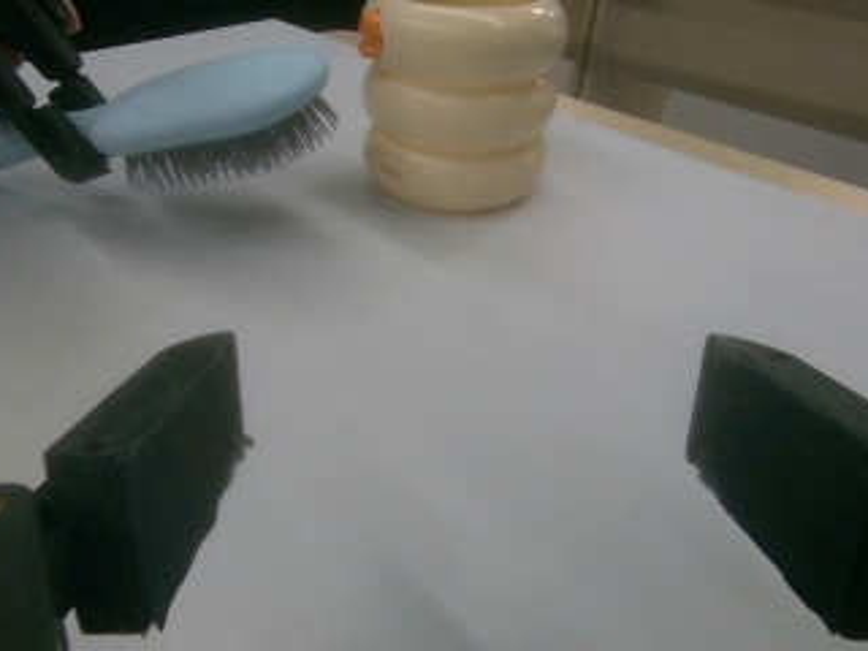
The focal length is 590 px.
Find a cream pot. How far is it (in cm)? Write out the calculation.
Position in the image: (457, 112)
Edge pixels: (367, 107), (554, 107)
Span in pixels = 554 - 367 = 187 px
Real span: about 9.6 cm
Distance = focal length * real span / span in pixels = 590 * 9.6 / 187 = 30.3 cm
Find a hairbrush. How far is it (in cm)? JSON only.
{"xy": [204, 101], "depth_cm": 25.3}
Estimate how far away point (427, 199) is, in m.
0.313
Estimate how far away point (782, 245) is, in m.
0.307
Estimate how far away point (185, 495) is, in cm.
7.3
